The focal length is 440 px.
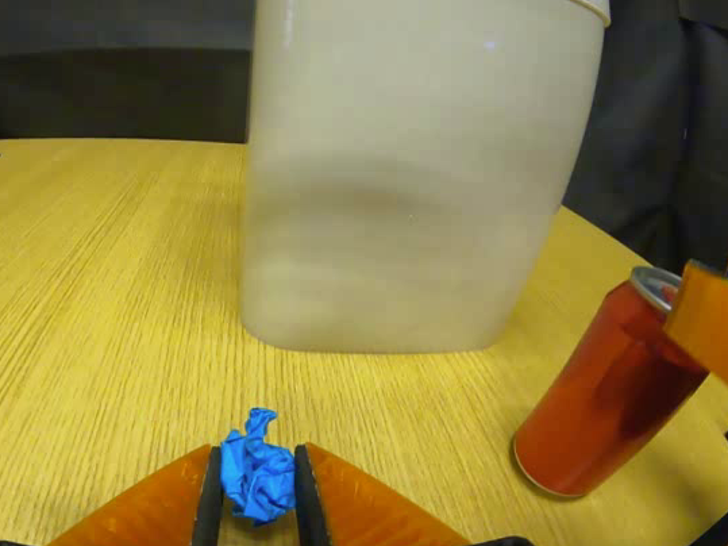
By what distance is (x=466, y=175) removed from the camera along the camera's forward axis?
0.588ft

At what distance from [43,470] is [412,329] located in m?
0.190

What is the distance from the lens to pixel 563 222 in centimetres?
56.0

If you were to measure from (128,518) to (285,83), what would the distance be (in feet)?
0.559

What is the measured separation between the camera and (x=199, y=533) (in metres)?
0.080

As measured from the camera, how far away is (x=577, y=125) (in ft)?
0.576

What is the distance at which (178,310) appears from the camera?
22.6cm

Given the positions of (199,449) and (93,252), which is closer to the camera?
(199,449)

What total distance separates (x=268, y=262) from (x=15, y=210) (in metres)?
0.286

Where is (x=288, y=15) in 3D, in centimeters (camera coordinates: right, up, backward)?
(-2.2, 11.0, -13.4)

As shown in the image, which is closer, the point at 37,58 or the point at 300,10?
the point at 300,10

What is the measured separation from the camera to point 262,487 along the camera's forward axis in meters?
0.119

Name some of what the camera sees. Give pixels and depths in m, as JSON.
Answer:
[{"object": "crumpled paper", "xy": [257, 480], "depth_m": 0.121}, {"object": "bin", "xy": [416, 119], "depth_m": 0.160}]

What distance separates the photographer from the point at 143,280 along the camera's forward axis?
0.246 metres

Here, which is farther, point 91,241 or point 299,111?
point 91,241

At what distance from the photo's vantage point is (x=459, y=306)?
22.5 cm

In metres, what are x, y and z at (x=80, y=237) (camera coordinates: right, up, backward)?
(-0.213, 0.032, -0.275)

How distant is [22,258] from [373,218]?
0.794ft
